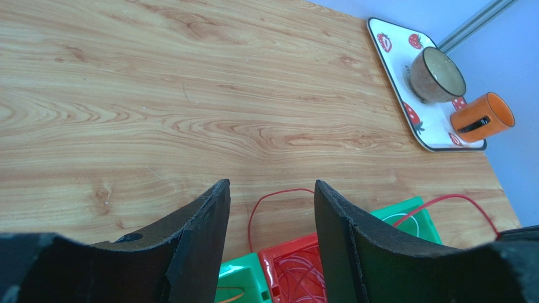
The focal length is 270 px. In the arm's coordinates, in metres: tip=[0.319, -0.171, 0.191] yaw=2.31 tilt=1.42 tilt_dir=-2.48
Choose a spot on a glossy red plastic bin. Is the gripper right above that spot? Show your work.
Glossy red plastic bin: pixel (291, 262)
Going straight down, the gripper lands at: (201, 248)
Error right in the image ≈ 0.068 m
Error up in the image ≈ -0.019 m
Image right, in the arm's axes = (cos(yaw), sin(yaw)) = (cos(2.31), sin(2.31)) = (-0.674, 0.739)
Image up, in the arm's axes = (-sin(yaw), cos(yaw)) = (-0.739, -0.674)
Move = error right × image right + error up × image up = 0.068 × (-0.674, 0.739) + (-0.019) × (-0.739, -0.674) = (-0.032, 0.063) m
Target = tip + move = (0.319, -0.171) + (-0.032, 0.063) = (0.287, -0.108) m
Length of the move = √((-0.032)² + 0.063²) = 0.071 m
Lined up (within 0.02 m)? 0.071 ≥ 0.02, so no
